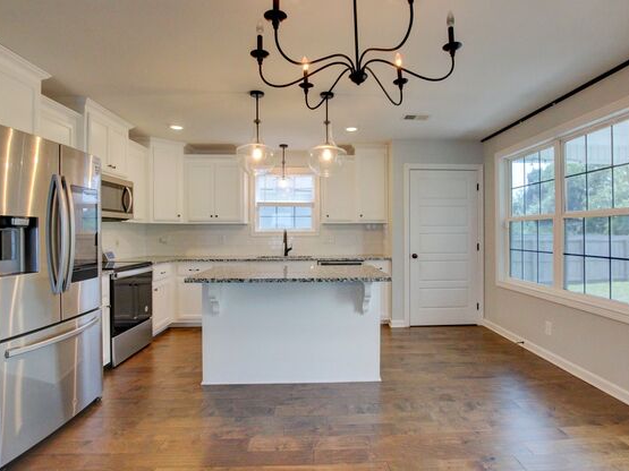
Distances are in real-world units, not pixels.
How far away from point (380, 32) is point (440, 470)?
8.08ft

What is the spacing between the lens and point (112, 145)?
12.1 feet

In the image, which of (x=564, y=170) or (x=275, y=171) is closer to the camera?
(x=564, y=170)

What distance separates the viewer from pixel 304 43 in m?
2.28

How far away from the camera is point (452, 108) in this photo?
3.37 metres

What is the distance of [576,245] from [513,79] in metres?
1.52

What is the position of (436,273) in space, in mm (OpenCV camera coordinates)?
(1578, 487, 4554)

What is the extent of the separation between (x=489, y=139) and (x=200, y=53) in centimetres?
352

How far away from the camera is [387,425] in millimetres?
2226

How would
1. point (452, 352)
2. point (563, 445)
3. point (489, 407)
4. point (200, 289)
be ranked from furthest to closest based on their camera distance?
1. point (200, 289)
2. point (452, 352)
3. point (489, 407)
4. point (563, 445)

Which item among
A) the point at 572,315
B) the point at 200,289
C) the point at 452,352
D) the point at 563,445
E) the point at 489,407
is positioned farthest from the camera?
the point at 200,289

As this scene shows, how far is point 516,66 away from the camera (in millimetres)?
2531

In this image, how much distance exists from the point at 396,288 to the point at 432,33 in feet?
9.95

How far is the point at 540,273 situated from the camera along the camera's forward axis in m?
3.54

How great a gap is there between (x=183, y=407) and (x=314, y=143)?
3328mm

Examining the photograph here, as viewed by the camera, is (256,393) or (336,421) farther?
(256,393)

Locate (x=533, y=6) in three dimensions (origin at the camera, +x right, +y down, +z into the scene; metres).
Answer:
(1.17, -1.23, 1.88)

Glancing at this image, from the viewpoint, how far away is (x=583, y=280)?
9.77 feet

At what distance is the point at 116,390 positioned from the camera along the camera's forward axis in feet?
9.25

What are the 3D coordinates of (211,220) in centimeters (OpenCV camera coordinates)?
(-138, -21, 485)

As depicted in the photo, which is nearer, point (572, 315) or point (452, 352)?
point (572, 315)

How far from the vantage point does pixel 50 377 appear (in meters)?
2.16

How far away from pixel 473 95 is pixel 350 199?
211cm
